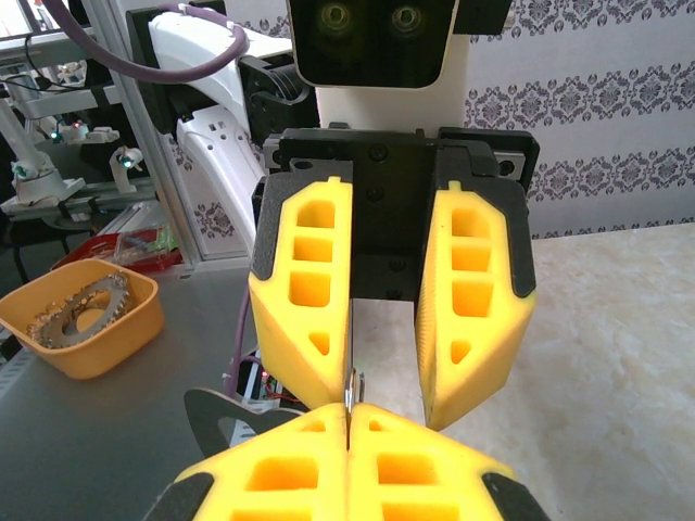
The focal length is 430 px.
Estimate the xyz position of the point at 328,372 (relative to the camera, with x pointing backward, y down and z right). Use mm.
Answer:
(-96, 24, -4)

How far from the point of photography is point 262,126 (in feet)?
0.900

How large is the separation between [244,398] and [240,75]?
14.12 inches

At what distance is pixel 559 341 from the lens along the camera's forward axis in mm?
509

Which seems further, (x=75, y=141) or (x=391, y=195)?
(x=75, y=141)

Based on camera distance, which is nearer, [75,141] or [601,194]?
[601,194]

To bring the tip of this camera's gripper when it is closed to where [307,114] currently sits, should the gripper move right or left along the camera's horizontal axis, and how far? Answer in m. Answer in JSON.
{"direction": "left", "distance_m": 0.024}

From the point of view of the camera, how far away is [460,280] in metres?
0.108

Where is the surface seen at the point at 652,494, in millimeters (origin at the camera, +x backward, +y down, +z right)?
(-352, 191, 254)

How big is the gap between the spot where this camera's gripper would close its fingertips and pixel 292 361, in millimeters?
21

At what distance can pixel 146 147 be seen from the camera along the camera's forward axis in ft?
2.220

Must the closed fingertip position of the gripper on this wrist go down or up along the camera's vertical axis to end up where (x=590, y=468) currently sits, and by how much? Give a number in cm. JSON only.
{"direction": "down", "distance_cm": 14.6}

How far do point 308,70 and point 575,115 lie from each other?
26.73 inches

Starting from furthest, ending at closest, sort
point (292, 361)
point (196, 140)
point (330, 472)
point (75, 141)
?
point (75, 141) > point (196, 140) > point (292, 361) > point (330, 472)

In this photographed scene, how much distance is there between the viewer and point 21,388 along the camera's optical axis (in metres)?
0.563

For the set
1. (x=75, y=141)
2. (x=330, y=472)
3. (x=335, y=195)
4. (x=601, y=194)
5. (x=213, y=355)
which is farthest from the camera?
(x=75, y=141)

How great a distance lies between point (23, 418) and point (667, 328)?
0.786 metres

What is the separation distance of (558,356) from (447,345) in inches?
17.99

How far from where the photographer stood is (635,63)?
628mm

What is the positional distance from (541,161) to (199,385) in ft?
2.060

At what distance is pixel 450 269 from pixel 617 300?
555 mm

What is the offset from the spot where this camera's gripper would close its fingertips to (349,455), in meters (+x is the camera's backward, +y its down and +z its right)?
(0.024, -0.004, 0.000)

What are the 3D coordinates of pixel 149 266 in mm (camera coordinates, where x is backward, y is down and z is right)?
(-786, 3, -367)

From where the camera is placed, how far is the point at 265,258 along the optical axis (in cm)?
11.3

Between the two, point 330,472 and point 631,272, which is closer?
point 330,472

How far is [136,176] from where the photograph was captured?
1171 millimetres

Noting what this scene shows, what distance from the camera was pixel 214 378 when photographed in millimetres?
534
